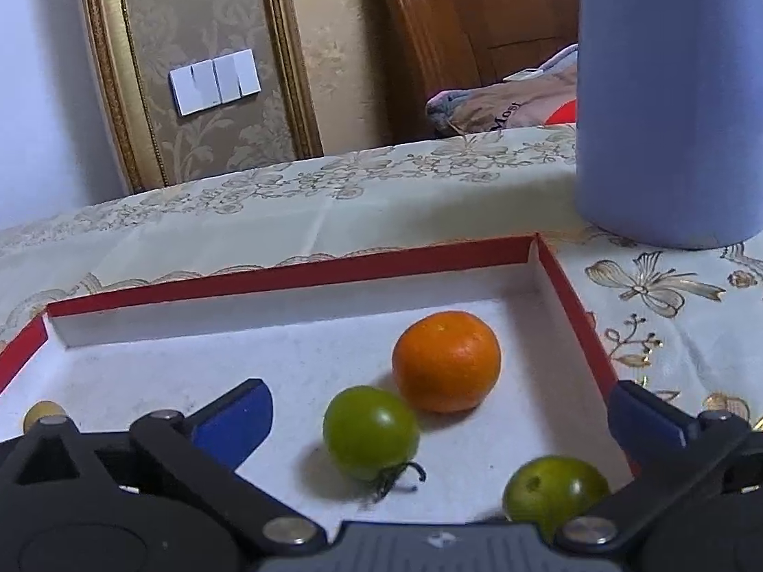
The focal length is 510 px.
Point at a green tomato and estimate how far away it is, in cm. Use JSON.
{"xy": [372, 432], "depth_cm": 16.5}
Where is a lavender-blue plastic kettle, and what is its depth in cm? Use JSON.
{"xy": [681, 108], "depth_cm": 27.0}
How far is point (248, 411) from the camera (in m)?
0.111
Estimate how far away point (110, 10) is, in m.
0.669
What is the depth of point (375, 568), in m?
0.050
